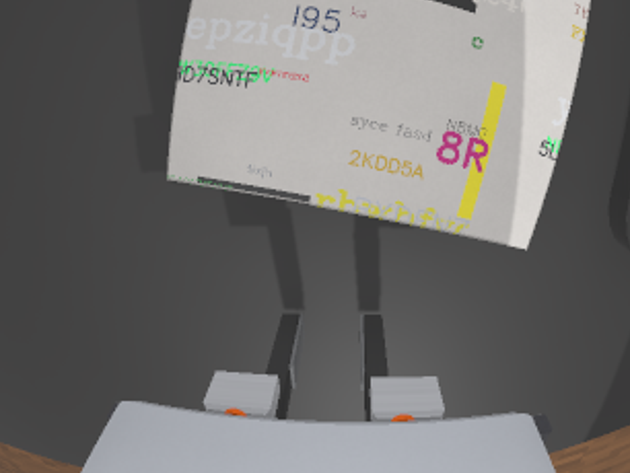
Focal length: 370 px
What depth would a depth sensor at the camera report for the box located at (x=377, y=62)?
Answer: ~6.7 cm.
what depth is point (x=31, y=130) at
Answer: ~11.2 cm.
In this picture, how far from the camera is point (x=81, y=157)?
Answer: ~11.4 cm.
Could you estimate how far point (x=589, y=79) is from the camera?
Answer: ~8.6 cm.
